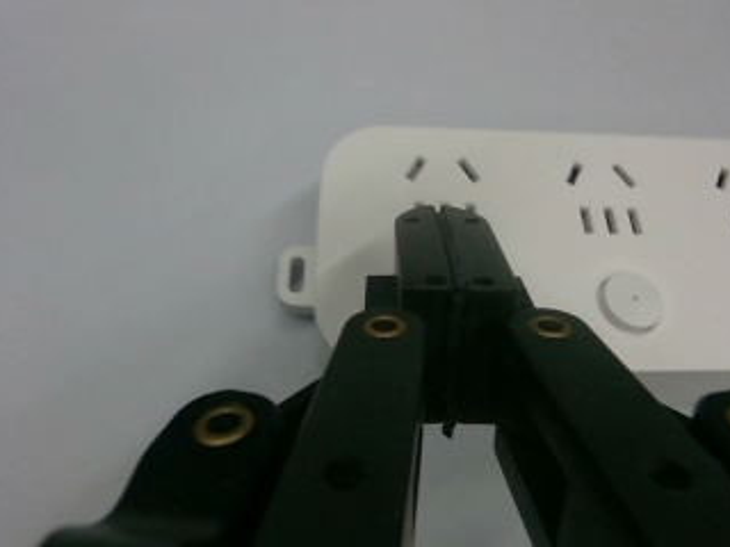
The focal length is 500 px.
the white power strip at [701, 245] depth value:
12.6 cm.
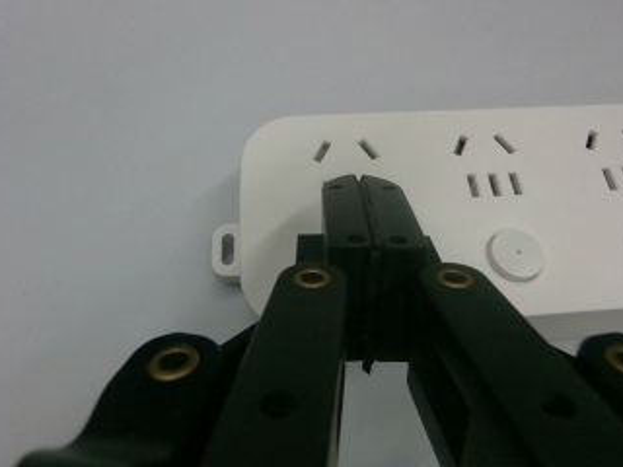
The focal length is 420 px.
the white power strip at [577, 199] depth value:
12.3 cm.
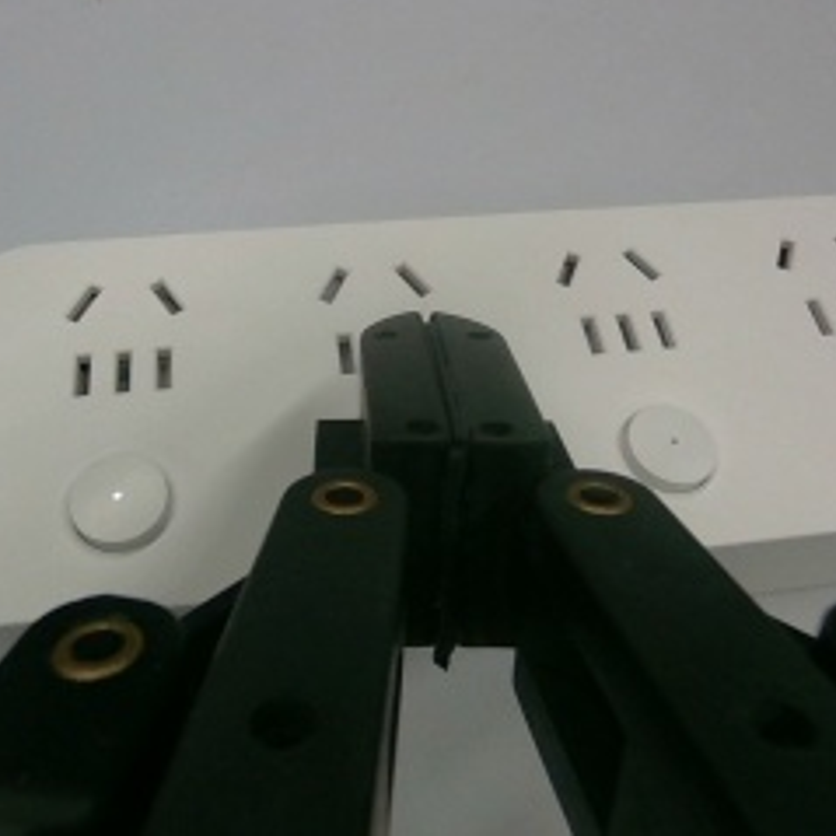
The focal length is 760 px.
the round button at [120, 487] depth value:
11.1 cm.
